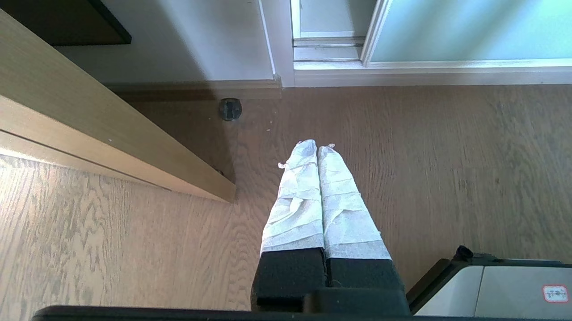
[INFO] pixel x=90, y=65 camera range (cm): 64.0
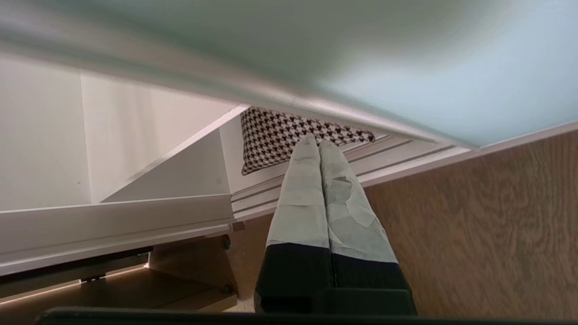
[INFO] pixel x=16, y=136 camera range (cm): 67.4
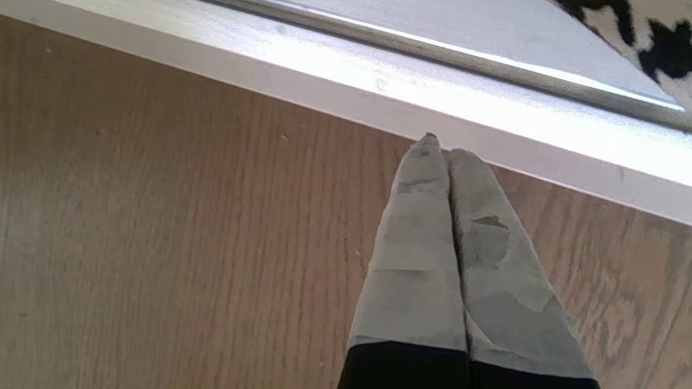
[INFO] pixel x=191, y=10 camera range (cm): 22.9
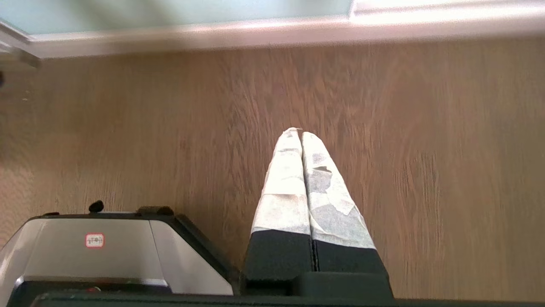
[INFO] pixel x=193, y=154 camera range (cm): 71.0
